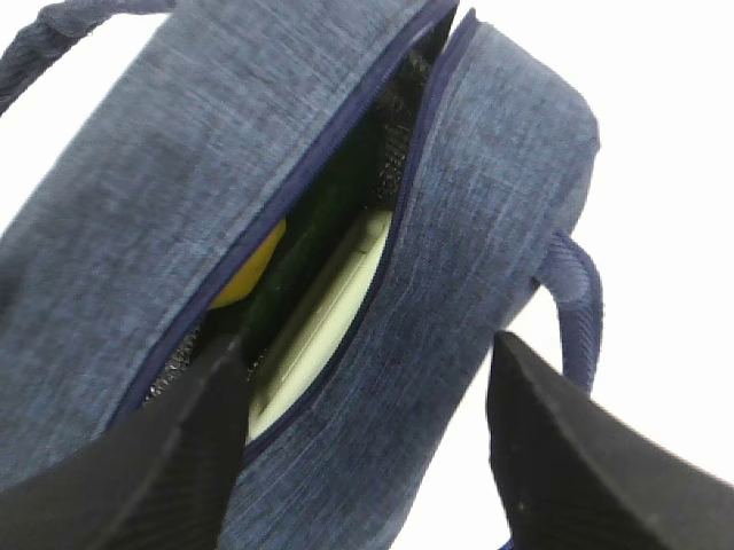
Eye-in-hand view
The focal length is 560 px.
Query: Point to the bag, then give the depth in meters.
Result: column 172, row 194, 0.141 metres
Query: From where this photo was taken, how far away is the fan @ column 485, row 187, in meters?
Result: I can't tell, because I don't see any fan.
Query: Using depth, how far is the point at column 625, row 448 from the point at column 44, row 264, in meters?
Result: 0.134 metres.
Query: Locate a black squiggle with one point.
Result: No black squiggle in view, so I can't say.
